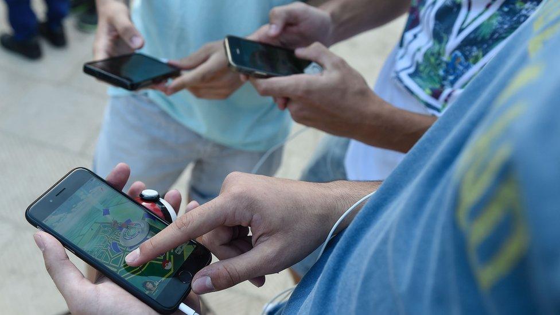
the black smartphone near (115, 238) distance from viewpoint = 442 millimeters
